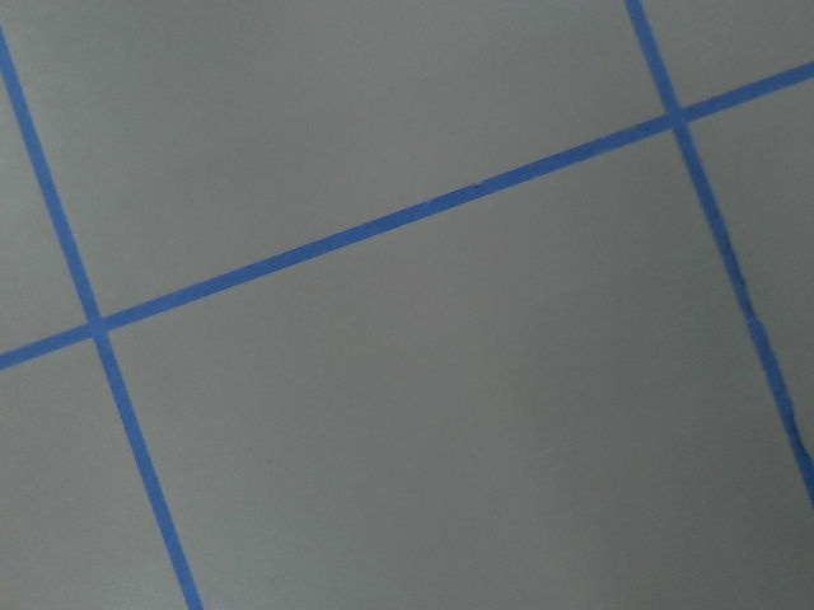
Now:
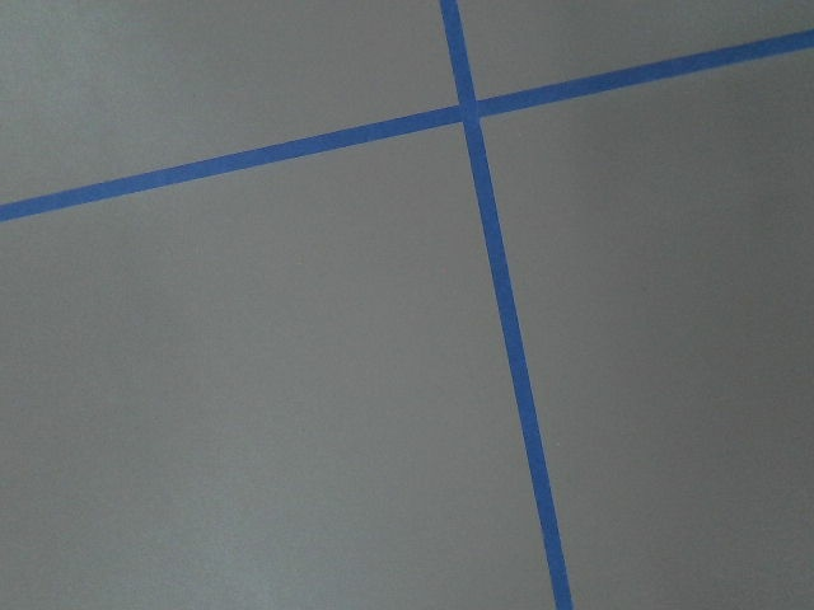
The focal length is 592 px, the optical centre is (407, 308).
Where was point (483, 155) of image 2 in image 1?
[115, 363]
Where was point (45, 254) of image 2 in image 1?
out of view
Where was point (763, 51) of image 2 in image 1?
[336, 243]
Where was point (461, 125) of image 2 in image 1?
[91, 340]
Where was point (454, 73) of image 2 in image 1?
[80, 296]
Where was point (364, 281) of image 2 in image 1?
[29, 486]
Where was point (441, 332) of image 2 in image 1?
[102, 522]
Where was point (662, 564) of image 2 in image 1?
out of view
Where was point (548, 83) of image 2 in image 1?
[160, 294]
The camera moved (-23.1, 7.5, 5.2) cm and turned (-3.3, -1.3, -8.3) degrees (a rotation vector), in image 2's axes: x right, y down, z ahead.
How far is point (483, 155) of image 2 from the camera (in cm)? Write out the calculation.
Match in image 1: (115, 363)
Lens distortion: small
Without the rotation = (115, 363) rotated by (3.3, 1.3, 8.3) degrees = (130, 287)
Disparity in x = 130 - 483 = -353 px
Pixels from centre = 130 - 407 = -277 px
Depth = (focal length * move right - pixels from centre * move ahead) / disparity = (592 * (-23.1) - (-277) * 5.2) / (-353) = (-13675.2 - (-1440.4)) / (-353) = -12234.8 / (-353) = 34.7 cm
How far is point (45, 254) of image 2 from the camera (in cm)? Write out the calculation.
Match in image 1: out of view, so can't triangulate
Depth by eye ≈ 36.5 cm
